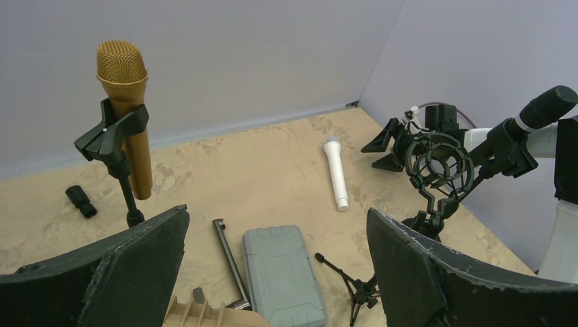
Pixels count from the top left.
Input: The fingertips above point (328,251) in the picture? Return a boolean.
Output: true
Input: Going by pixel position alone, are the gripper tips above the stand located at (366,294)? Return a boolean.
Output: true
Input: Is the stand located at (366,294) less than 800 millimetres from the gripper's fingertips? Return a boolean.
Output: true
